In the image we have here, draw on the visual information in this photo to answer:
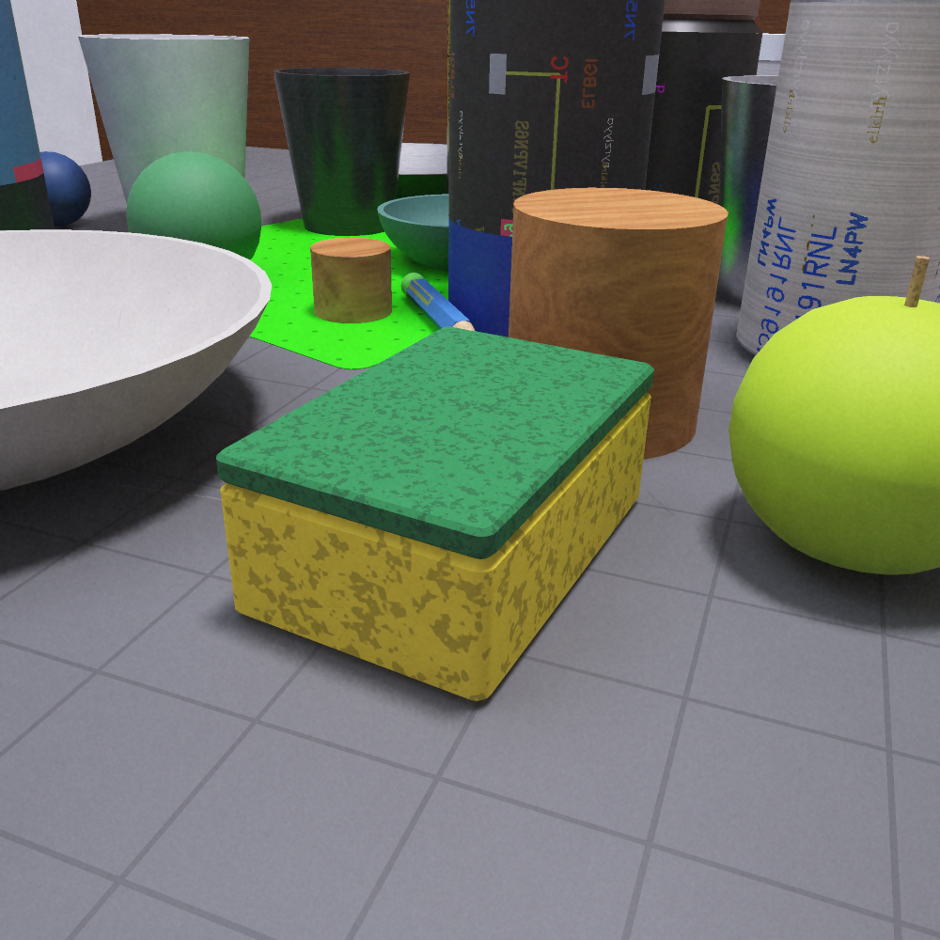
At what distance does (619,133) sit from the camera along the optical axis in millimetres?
309

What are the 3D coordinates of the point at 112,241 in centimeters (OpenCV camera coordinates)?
(-12.7, -8.2, 31.6)

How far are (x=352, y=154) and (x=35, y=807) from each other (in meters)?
0.40

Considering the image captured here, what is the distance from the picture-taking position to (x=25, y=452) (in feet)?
0.64

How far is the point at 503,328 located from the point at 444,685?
20.0 centimetres

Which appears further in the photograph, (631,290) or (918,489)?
(631,290)

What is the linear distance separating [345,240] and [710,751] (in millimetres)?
275

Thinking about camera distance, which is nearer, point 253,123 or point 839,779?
point 839,779

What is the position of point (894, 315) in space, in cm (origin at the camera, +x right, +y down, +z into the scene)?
(8.7, -3.2, 18.2)

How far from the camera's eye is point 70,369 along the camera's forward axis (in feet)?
0.97

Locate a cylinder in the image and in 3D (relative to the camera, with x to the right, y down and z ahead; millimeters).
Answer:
(623, 288), at (40, -47, 229)

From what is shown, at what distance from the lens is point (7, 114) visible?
1.285 feet

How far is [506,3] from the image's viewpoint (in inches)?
11.39

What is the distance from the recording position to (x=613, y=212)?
0.788 ft

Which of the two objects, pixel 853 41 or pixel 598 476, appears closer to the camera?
pixel 598 476

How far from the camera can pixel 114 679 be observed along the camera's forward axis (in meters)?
0.17

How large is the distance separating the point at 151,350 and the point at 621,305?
0.521 ft

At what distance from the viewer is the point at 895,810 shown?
142mm
